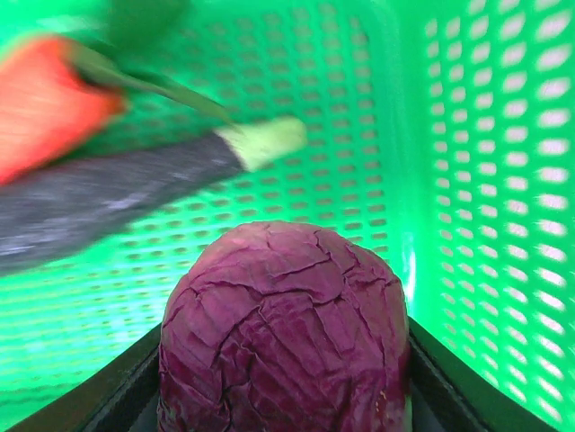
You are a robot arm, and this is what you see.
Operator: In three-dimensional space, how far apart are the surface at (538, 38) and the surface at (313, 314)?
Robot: 3.5 in
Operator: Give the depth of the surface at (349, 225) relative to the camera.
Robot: 6.4 in
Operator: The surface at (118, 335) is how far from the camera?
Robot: 7.2 in
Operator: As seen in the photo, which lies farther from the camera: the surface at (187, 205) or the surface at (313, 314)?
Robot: The surface at (187, 205)
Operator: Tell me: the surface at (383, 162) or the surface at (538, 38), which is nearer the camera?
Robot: The surface at (538, 38)
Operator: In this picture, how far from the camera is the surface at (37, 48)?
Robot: 4.9 in
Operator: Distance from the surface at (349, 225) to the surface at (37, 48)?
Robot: 5.5 in
